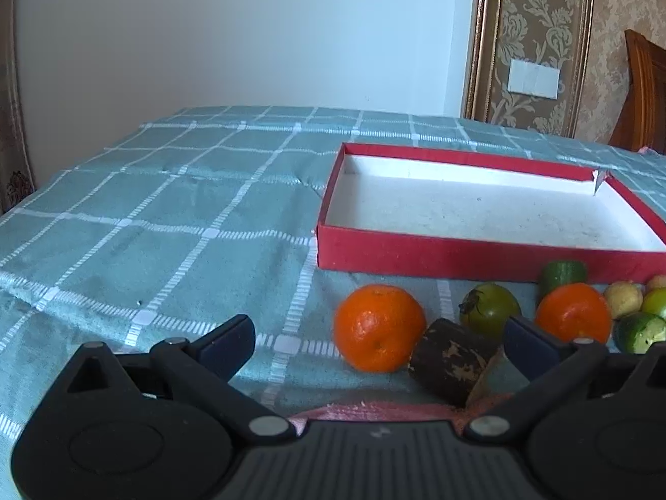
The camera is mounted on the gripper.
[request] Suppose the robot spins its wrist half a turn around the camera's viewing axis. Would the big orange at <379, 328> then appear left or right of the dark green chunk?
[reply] right
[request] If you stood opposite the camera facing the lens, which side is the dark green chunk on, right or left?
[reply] left
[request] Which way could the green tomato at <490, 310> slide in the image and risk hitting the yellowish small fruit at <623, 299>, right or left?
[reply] right
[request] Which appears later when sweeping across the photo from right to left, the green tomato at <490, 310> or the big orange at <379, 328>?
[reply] the big orange
